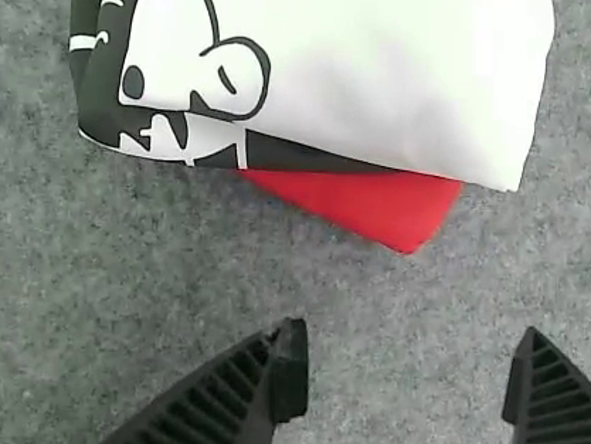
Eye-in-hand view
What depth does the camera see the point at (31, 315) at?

It's 25.5 centimeters away.

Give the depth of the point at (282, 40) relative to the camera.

I'd say 20.8 centimeters.

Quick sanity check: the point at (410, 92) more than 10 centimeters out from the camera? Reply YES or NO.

YES

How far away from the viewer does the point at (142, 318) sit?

It's roughly 26.2 centimeters from the lens.

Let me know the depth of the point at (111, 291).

It's about 26.0 centimeters away.

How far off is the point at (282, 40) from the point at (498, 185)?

My estimate is 8.4 centimeters.

